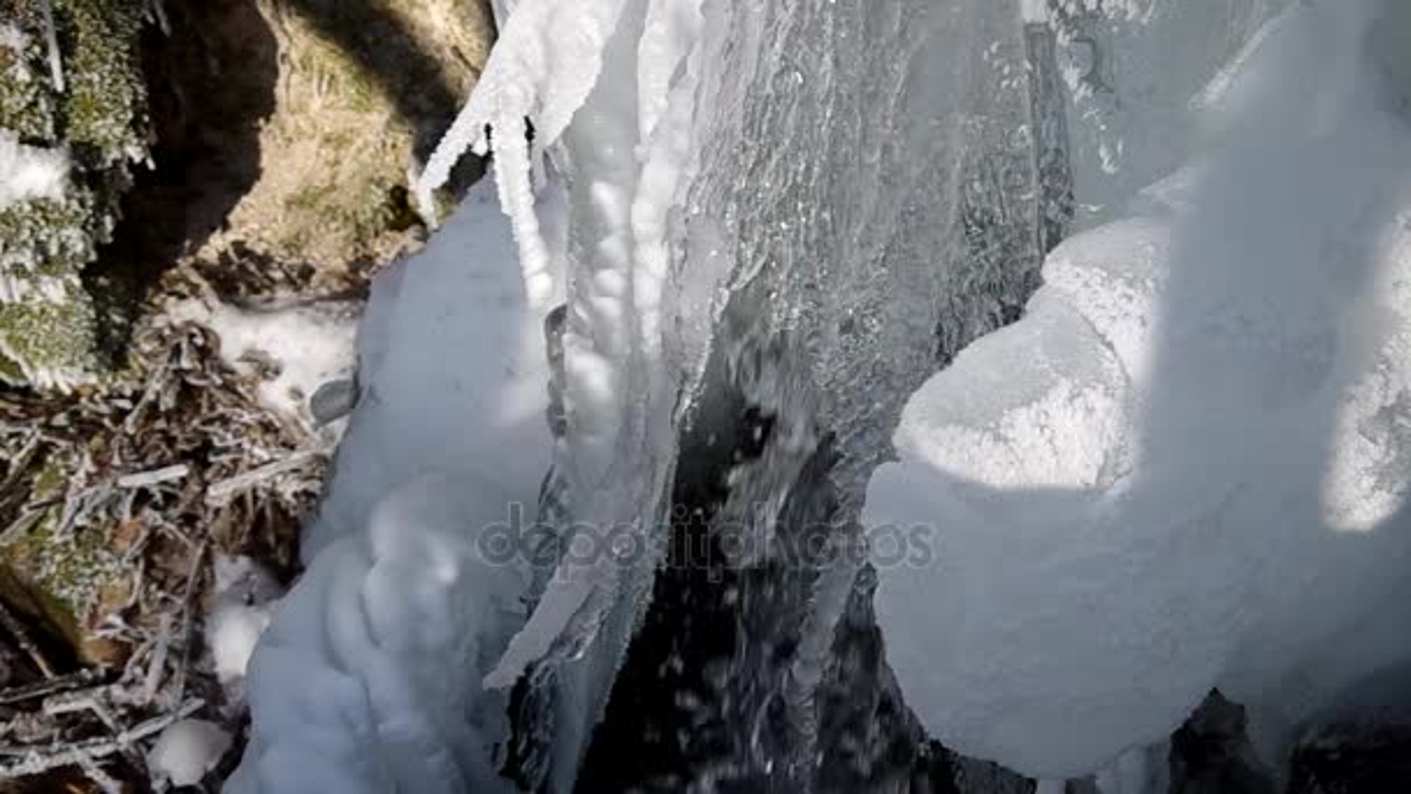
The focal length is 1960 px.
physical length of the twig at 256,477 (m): 0.140
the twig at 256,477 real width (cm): 1.7
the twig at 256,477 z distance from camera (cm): 233.4
